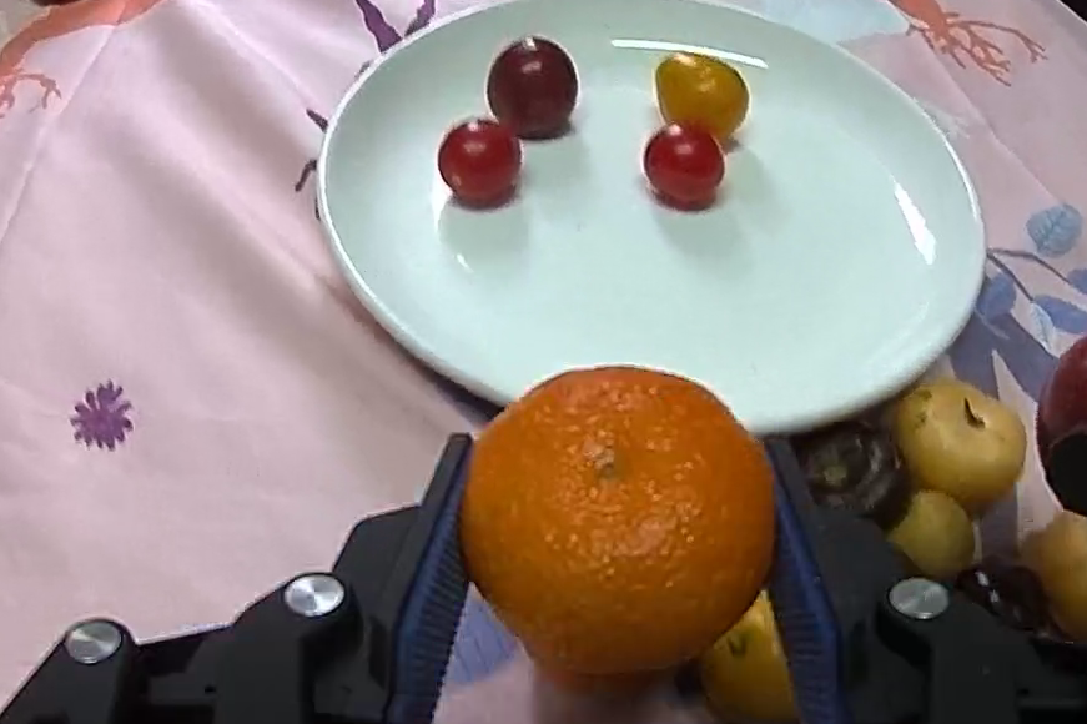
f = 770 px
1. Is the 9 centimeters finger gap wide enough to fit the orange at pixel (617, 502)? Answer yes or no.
yes
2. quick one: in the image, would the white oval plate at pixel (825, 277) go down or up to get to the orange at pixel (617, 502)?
down
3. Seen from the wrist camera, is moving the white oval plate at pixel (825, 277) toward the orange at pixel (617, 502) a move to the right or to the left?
left
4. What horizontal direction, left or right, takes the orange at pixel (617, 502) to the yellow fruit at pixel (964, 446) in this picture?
right
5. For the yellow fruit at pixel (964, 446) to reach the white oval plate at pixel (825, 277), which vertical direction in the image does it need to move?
up
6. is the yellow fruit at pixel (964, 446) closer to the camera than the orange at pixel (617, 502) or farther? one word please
farther
